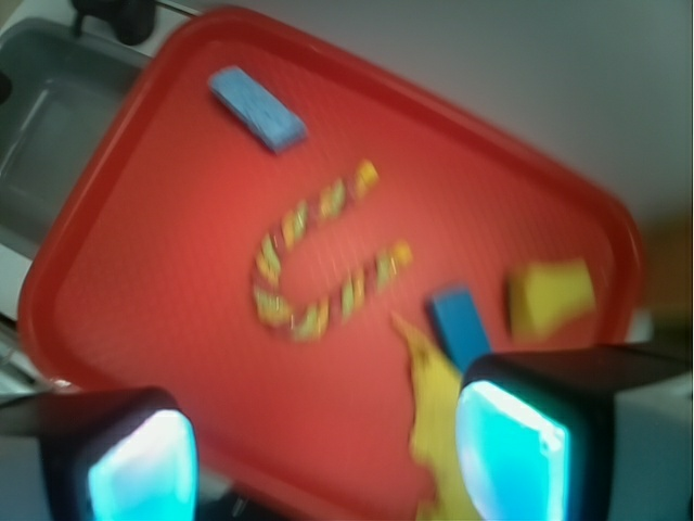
At what distance from the camera does the spot at pixel (650, 99) appear? Use cm.
29.2
what depth is the spot at pixel (335, 365) at
Use cm.
24.8
How much is the distance from the spot at pixel (650, 99) to the spot at pixel (210, 292)? Use cm.
41.5
Depth reading at the spot at pixel (262, 398)? Use cm.
24.1
What depth does the camera see the spot at pixel (140, 65) at? Use cm.
27.0
What's the distance to the spot at pixel (227, 382) from the camera position? Use cm.
24.0
please estimate depth for the spot at pixel (210, 292)
Use cm.
24.6
Tell me the distance from the camera to the spot at pixel (232, 293). Use cm.
24.8
